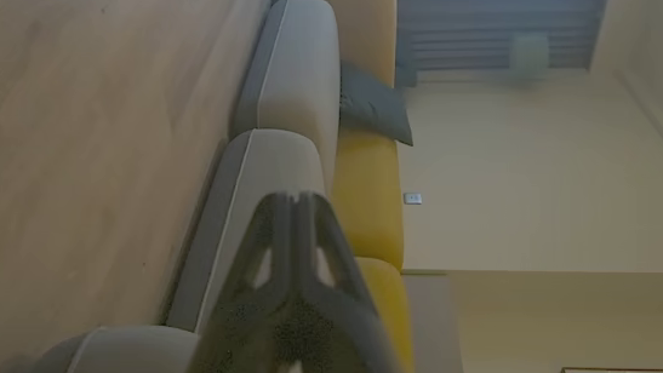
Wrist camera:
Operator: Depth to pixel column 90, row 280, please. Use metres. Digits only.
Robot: 1.10
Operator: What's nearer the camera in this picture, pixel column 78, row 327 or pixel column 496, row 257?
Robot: pixel column 78, row 327
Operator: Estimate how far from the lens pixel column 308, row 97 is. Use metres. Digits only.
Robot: 2.23
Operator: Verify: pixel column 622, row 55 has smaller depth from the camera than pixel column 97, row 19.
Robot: No.
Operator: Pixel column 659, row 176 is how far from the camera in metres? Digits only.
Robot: 3.62
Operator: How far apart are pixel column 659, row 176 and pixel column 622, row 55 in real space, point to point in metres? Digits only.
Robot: 1.44
